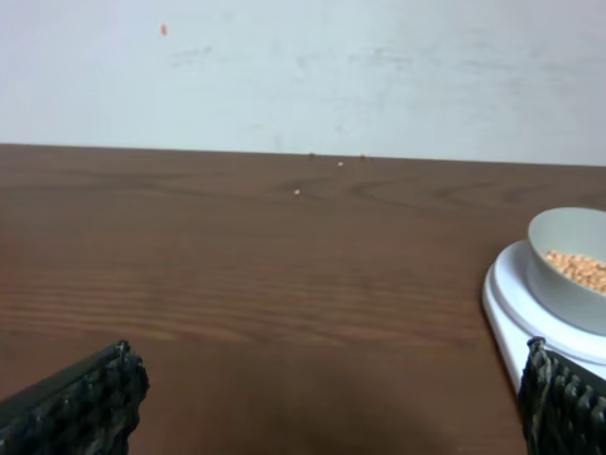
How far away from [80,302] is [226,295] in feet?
0.409

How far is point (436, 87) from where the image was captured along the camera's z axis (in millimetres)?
544

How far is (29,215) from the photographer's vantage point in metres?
0.482

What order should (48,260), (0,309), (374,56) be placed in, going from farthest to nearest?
(374,56) > (48,260) > (0,309)

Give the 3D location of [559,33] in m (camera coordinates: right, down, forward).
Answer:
(0.326, -0.247, 0.492)

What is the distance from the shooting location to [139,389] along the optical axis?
10.3 centimetres

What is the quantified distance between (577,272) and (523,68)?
0.330 m

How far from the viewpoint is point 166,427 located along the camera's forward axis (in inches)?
10.89

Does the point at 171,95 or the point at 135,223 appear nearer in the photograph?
the point at 135,223

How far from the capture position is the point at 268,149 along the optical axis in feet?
2.017

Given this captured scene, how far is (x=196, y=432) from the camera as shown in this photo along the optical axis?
0.274 metres

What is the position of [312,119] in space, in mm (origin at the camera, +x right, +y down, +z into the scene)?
(14, -153, 582)

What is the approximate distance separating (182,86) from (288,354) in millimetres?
411

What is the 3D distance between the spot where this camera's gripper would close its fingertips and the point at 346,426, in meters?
0.207

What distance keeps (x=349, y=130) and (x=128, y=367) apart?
1.739 feet

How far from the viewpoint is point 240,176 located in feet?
1.835

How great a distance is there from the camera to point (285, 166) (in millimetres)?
585

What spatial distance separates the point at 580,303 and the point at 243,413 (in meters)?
0.246

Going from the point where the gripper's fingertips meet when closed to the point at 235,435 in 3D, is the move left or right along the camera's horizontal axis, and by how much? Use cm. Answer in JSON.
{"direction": "left", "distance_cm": 5.1}

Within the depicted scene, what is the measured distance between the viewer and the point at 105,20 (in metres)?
0.531

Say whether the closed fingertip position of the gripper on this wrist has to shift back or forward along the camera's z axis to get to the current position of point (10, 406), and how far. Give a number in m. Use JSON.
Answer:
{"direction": "back", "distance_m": 0.026}

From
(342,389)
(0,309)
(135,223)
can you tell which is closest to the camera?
(342,389)

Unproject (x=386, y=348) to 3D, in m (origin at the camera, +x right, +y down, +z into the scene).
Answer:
(0.068, 0.097, 0.326)

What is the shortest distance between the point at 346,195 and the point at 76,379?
0.456m

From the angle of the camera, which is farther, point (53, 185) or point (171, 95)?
point (171, 95)

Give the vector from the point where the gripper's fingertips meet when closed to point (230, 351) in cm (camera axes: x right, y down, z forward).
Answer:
(-6.3, 6.3, 23.1)
